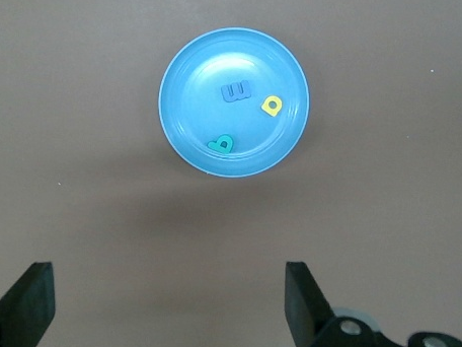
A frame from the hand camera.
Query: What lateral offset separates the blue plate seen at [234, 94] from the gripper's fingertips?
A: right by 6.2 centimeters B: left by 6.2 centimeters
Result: A: right by 6.2 centimeters
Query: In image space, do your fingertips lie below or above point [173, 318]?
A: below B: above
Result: B: above
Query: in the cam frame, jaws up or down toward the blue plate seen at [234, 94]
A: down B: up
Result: B: up
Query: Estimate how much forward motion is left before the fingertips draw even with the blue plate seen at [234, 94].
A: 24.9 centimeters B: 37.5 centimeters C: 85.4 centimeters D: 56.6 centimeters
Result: B: 37.5 centimeters
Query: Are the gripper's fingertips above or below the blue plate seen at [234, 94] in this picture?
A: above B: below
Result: B: below
